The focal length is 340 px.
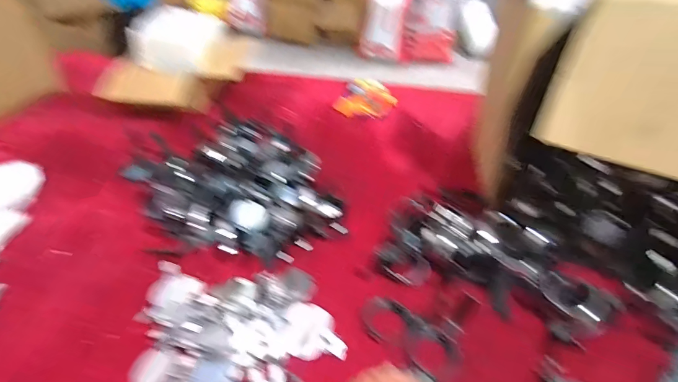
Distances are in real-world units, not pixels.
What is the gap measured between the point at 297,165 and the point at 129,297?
428 millimetres

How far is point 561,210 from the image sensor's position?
0.762 m

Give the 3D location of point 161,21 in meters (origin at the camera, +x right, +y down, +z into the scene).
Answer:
(-0.606, -0.578, 1.176)

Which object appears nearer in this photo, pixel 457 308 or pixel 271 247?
pixel 457 308

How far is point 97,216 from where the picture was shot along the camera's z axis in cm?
77.5

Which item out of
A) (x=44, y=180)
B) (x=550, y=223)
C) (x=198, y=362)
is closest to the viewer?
(x=198, y=362)

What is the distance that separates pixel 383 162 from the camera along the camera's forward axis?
1.024 m

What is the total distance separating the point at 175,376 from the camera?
19.09 inches

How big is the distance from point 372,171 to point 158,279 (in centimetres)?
60.4

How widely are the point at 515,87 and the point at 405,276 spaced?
436 mm

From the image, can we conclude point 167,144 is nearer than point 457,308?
No

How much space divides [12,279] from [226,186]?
0.406 meters

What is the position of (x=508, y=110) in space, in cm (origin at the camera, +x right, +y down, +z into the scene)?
(35.6, -17.0, 72.3)

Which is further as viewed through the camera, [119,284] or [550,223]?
[550,223]

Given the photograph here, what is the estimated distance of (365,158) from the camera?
103.3 centimetres

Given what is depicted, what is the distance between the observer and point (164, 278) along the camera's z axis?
2.055 feet

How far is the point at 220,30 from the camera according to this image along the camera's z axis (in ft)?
4.565

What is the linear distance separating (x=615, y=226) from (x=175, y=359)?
0.842m

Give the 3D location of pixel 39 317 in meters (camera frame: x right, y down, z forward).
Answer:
(-0.501, 0.212, 0.577)

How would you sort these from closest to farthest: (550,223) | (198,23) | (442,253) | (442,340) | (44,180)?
(442,340)
(442,253)
(550,223)
(44,180)
(198,23)

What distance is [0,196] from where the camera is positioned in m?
0.804

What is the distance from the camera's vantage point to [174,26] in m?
1.222

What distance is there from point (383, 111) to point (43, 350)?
1017 mm
